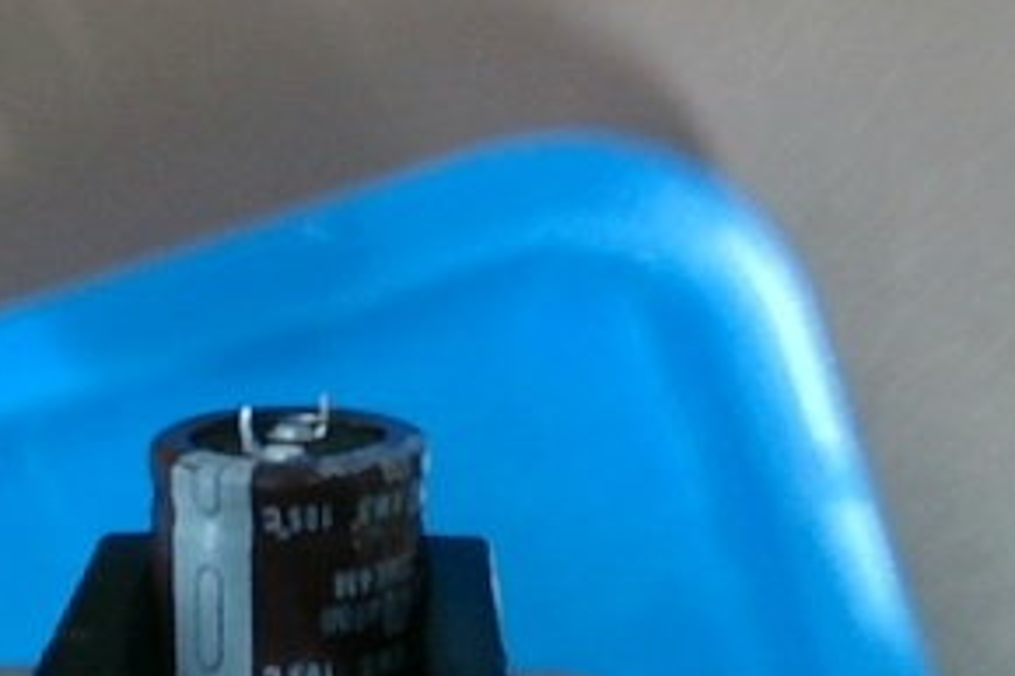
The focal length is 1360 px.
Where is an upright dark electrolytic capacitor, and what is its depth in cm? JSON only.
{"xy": [292, 660], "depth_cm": 13.0}
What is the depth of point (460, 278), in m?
0.219
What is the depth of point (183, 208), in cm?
22.2
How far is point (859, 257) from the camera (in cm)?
21.4
